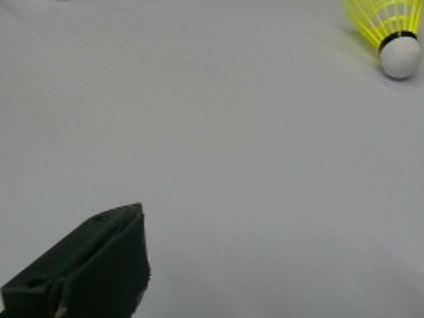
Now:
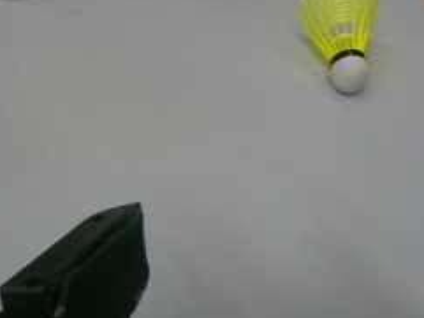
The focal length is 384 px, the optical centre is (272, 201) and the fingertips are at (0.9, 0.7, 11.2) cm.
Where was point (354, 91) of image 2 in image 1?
[405, 76]
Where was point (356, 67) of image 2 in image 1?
[408, 50]
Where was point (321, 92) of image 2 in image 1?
[368, 78]
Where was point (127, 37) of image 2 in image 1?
[169, 32]
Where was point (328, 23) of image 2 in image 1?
[377, 7]
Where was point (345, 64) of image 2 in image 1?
[396, 46]
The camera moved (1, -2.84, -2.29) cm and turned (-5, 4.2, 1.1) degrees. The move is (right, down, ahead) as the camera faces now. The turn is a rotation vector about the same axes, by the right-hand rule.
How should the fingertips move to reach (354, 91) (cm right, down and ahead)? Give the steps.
Same point in image 1: (405, 76)
Lens distortion: small
With the camera's turn undone = (405, 76) rotated by (5, -4.2, -1.1) degrees = (375, 39)
Disparity in y = 39 - 91 = -52 px
Pixels from centre = 39 - 201 = -162 px
Depth = (focal length * move down - pixels from centre * move ahead) / disparity = (384 * (-2.84) - (-162) * (-2.29)) / (-52) = (-1090.56 - 370.98) / (-52) = -1461.54 / (-52) = 28.1 cm
Right of the camera = (x - centre x) * depth / focal length = (354 - 272) * 28.1 / 384 = 6.0 cm
Down from the camera = (y - centre y) * depth / focal length = (91 - 201) * 28.1 / 384 = -8.0 cm
From the fingertips = (right, down, depth) - fingertips = (6.0, -8.0, 28.1) - (0.9, 0.7, 11.2) = (5.1, -8.7, 16.9) cm
Between the fingers? no
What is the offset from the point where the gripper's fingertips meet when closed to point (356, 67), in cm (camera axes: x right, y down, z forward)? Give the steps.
Same point in image 1: (408, 50)
Lens distortion: small
With the camera's turn undone = (408, 50) rotated by (5, -4.2, -1.1) degrees = (378, 11)
Disparity in y = 11 - 67 = -56 px
Pixels from centre = 11 - 201 = -190 px
Depth = (focal length * move down - pixels from centre * move ahead) / disparity = (384 * (-2.84) - (-190) * (-2.29)) / (-56) = (-1090.56 - 435.1) / (-56) = -1525.66 / (-56) = 27.2 cm
Right of the camera = (x - centre x) * depth / focal length = (356 - 272) * 27.2 / 384 = 5.9 cm
Down from the camera = (y - centre y) * depth / focal length = (67 - 201) * 27.2 / 384 = -9.5 cm
From the fingertips = (right, down, depth) - fingertips = (5.9, -9.5, 27.2) - (0.9, 0.7, 11.2) = (5.0, -10.2, 16.0) cm
Between the fingers? no
